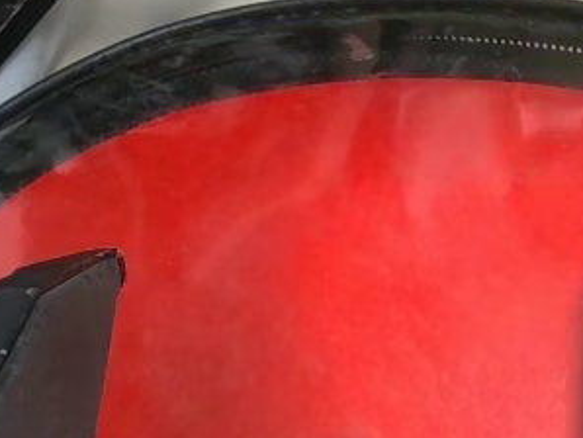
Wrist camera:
The segment joining the surface at [47, 45] and the surface at [216, 325] has a length of 0.086m.
Between the surface at [212, 419] and the surface at [47, 45], the greater distance from the camera belongs to the surface at [47, 45].
The z-distance from the camera to the surface at [200, 55] is 0.138m.
Along the camera's viewing axis, the surface at [102, 219] is 0.123m out.
The surface at [235, 331] is at a depth of 0.108m.
